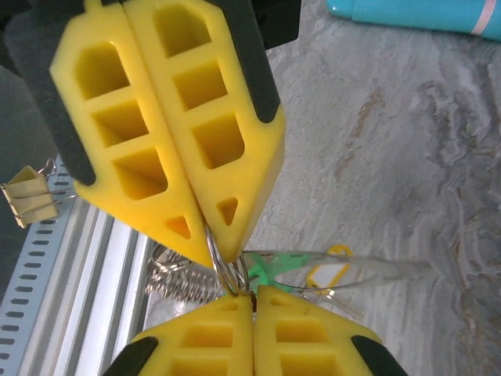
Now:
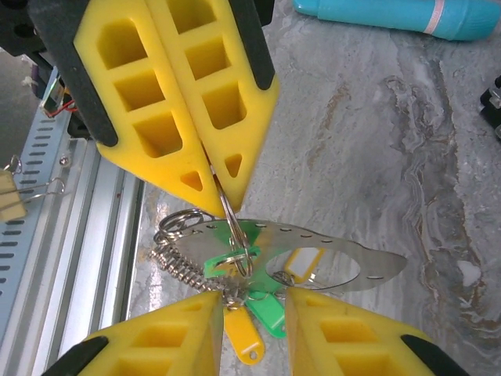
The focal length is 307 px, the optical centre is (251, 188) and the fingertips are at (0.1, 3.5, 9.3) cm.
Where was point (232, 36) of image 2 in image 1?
[228, 60]
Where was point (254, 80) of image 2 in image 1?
[255, 111]
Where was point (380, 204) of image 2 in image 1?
[412, 221]
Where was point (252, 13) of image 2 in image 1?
[253, 32]
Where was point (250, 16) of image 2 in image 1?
[250, 35]
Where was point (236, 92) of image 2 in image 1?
[235, 124]
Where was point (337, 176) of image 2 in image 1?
[365, 189]
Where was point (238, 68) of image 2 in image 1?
[235, 97]
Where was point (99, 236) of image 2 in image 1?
[123, 238]
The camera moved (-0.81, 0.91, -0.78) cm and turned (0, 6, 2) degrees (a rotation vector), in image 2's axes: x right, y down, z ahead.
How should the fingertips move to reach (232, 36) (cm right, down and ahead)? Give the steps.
Same point in image 1: (228, 60)
Lens distortion: small
Without the rotation = (228, 60) rotated by (0, -6, -2) degrees = (191, 60)
Parallax in x = 191 - 232 = -41 px
Pixels from centre = 191 - 251 = -60 px
Depth = (focal length · move right - pixels from centre · move ahead) / parallax = (307 · (-0.81) - (-60) · (-0.78)) / (-41) = (-248.67 - 46.8) / (-41) = -295.47 / (-41) = 7.2 cm
Right of the camera = (x - centre x) · depth / focal length = (232 - 251) · 7.2 / 307 = -0.4 cm
Down from the camera = (y - centre y) · depth / focal length = (36 - 188) · 7.2 / 307 = -3.6 cm
From the fingertips = (right, down, depth) - fingertips = (-0.4, -3.6, 7.2) - (0.1, 3.5, 9.3) = (-0.5, -7.1, -2.1) cm
Between the fingers? no
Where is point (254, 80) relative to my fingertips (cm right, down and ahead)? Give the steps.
Same point in image 1: (255, 111)
Lens distortion: small
Without the rotation = (255, 111) rotated by (0, -6, -2) degrees = (220, 111)
Parallax in x = 220 - 254 = -34 px
Pixels from centre = 220 - 251 = -31 px
Depth = (focal length · move right - pixels from centre · move ahead) / parallax = (307 · (-0.81) - (-31) · (-0.78)) / (-34) = (-248.67 - 24.18) / (-34) = -272.85 / (-34) = 8.0 cm
Right of the camera = (x - centre x) · depth / focal length = (254 - 251) · 8.0 / 307 = 0.1 cm
Down from the camera = (y - centre y) · depth / focal length = (80 - 188) · 8.0 / 307 = -2.8 cm
From the fingertips = (right, down, depth) - fingertips = (0.1, -2.8, 8.0) - (0.1, 3.5, 9.3) = (0.0, -6.3, -1.3) cm
Between the fingers? no
